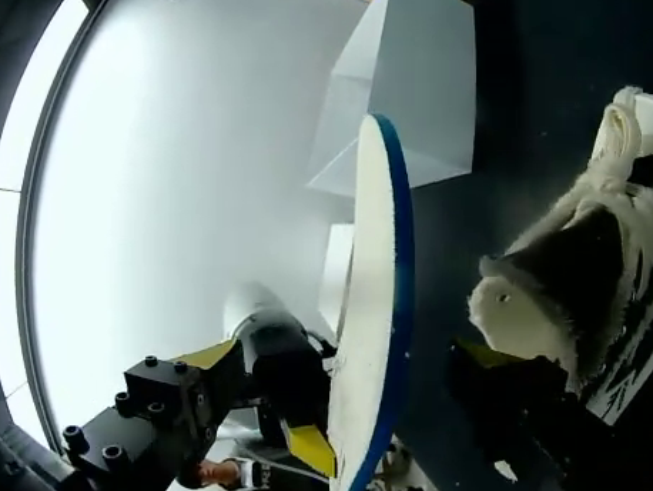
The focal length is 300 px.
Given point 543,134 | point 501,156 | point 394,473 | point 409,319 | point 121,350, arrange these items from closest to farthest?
point 409,319 → point 543,134 → point 501,156 → point 121,350 → point 394,473

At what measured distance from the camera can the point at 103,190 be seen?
49.60 inches

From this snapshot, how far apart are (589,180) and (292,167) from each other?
1.444m

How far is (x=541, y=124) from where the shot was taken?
0.698 ft

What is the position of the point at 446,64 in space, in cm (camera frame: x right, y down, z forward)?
(14.6, -22.5, 30.4)

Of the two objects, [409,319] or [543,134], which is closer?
[409,319]

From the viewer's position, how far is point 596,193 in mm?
94

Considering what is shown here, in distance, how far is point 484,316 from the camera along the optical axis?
14.8 cm

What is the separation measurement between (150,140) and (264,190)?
68.3cm

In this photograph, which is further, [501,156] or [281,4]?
[281,4]

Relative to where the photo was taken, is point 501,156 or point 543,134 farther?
point 501,156

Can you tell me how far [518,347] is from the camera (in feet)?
0.462

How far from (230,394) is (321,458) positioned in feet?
0.304

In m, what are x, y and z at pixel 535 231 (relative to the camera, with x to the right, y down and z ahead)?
(0.104, -0.006, 0.124)

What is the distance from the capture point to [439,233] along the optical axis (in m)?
0.368

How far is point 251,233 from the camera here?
1455 millimetres

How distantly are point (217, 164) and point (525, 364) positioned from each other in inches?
59.39

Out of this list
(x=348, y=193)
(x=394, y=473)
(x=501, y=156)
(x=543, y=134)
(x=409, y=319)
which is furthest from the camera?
(x=394, y=473)

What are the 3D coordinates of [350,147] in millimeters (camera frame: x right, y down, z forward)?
(26, -112, 333)

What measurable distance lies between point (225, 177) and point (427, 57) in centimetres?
126.9

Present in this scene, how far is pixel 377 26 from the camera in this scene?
0.421 metres

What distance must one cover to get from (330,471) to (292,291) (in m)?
1.388

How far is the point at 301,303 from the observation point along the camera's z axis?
5.039ft
